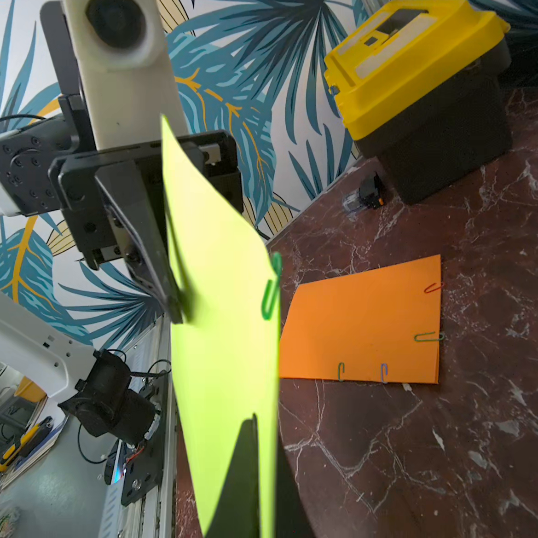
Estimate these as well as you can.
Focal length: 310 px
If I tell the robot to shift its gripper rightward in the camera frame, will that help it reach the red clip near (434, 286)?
yes
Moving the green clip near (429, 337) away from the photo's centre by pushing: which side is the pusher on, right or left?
left
